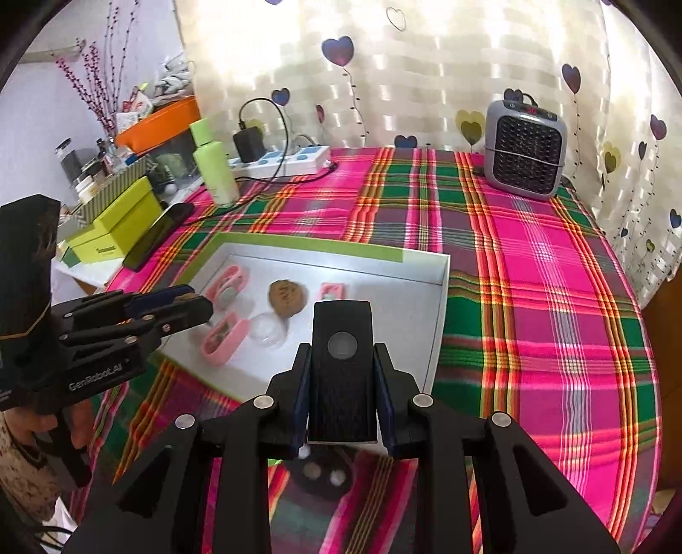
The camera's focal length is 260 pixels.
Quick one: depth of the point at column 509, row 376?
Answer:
5.9 inches.
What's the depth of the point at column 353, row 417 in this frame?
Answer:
3.7 inches.
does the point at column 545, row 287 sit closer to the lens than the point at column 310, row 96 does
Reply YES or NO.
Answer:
YES.
